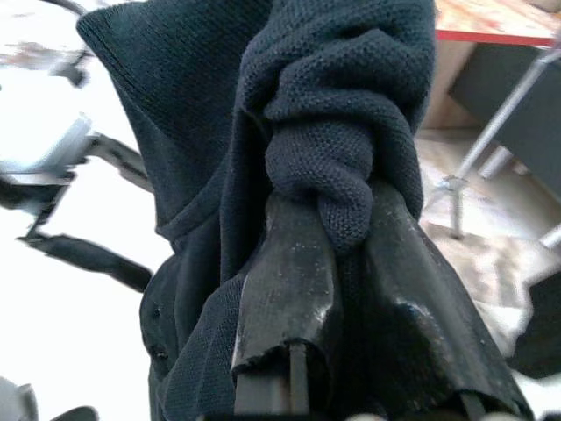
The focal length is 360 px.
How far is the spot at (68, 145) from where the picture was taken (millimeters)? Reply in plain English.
From where the picture was taken, the spot at (68, 145) is about 199 millimeters away.
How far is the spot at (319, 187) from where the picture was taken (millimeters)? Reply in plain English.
From where the picture was taken, the spot at (319, 187) is about 63 millimeters away.
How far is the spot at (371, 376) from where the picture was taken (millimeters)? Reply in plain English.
From where the picture was taken, the spot at (371, 376) is about 61 millimeters away.
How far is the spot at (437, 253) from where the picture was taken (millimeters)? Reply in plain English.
From where the picture was taken, the spot at (437, 253) is about 63 millimeters away.
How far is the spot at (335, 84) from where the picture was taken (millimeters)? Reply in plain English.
From where the picture was taken, the spot at (335, 84) is about 63 millimeters away.
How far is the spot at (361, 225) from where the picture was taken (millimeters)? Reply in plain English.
From where the picture was taken, the spot at (361, 225) is about 62 millimeters away.
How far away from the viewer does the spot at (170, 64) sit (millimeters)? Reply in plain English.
From the viewpoint of this photo, the spot at (170, 64) is 87 millimeters away.
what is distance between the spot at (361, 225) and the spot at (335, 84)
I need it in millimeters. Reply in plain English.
The spot at (361, 225) and the spot at (335, 84) are 26 millimeters apart.
